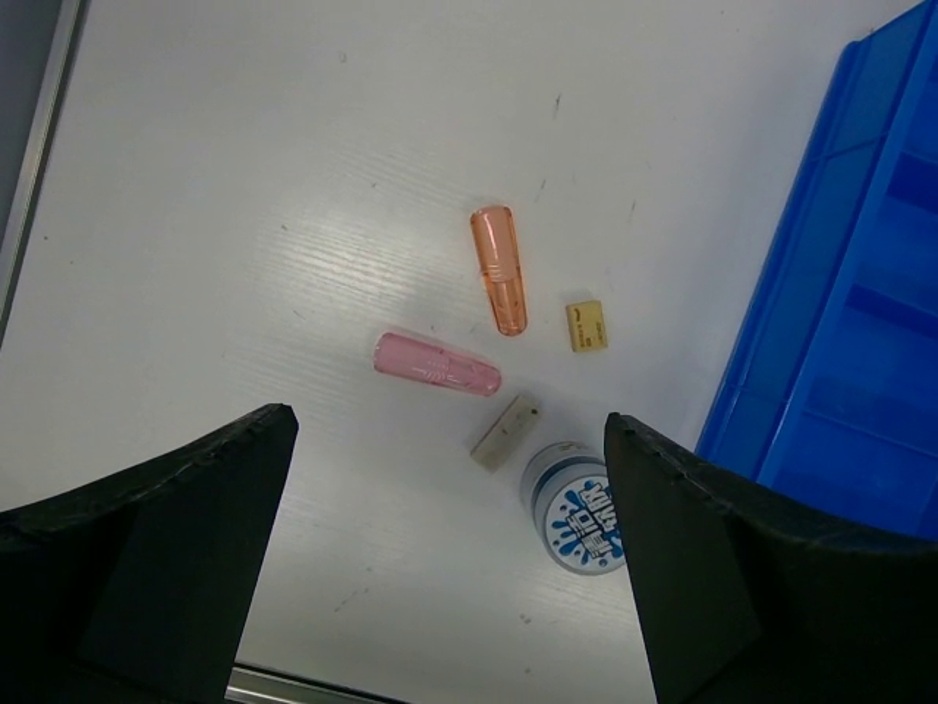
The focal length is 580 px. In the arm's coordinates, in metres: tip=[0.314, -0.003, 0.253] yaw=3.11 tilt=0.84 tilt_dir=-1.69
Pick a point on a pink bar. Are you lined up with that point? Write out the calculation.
Pink bar: pixel (405, 358)
Where the gripper would land, going straight down: (426, 364)
Gap right in the image ≈ -0.014 m
Gap up in the image ≈ 0.004 m
Image right, in the arm's axes = (cos(yaw), sin(yaw)) = (cos(3.11), sin(3.11)) = (-1.000, 0.032)
Image up, in the arm's axes = (-sin(yaw), cos(yaw)) = (-0.032, -1.000)
Move = gap right × image right + gap up × image up = -0.014 × (-1.000, 0.032) + 0.004 × (-0.032, -1.000) = (0.014, -0.004) m
New position = tip + move = (0.314, -0.003) + (0.014, -0.004) = (0.328, -0.007) m
Distance to move = √(0.014² + (-0.004)²) = 0.015 m
Lined up (within 0.02 m)? 0.015 < 0.02, so yes
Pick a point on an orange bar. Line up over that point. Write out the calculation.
Orange bar: pixel (493, 223)
Where the gripper would land, going straight down: (426, 364)
Gap right in the image ≈ 0.042 m
Gap up in the image ≈ 0.091 m
Image right, in the arm's axes = (cos(yaw), sin(yaw)) = (cos(3.11), sin(3.11)) = (-1.000, 0.032)
Image up, in the arm's axes = (-sin(yaw), cos(yaw)) = (-0.032, -1.000)
Move = gap right × image right + gap up × image up = 0.042 × (-1.000, 0.032) + 0.091 × (-0.032, -1.000) = (-0.045, -0.090) m
New position = tip + move = (0.314, -0.003) + (-0.045, -0.090) = (0.269, -0.093) m
Distance to move = √((-0.045)² + (-0.090)²) = 0.101 m
Lined up already (within 0.02 m)? 0.101 ≥ 0.02, so no
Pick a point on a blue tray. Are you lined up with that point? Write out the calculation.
Blue tray: pixel (825, 409)
Where the gripper would land, going straight down: (426, 364)
Gap right in the image ≈ 0.286 m
Gap up in the image ≈ -0.033 m
Image right, in the arm's axes = (cos(yaw), sin(yaw)) = (cos(3.11), sin(3.11)) = (-1.000, 0.032)
Image up, in the arm's axes = (-sin(yaw), cos(yaw)) = (-0.032, -1.000)
Move = gap right × image right + gap up × image up = 0.286 × (-1.000, 0.032) + (-0.033) × (-0.032, -1.000) = (-0.285, 0.042) m
New position = tip + move = (0.314, -0.003) + (-0.285, 0.042) = (0.029, 0.039) m
Distance to move = √((-0.285)² + 0.042²) = 0.288 m
Lined up (within 0.02 m)? 0.288 ≥ 0.02, so no
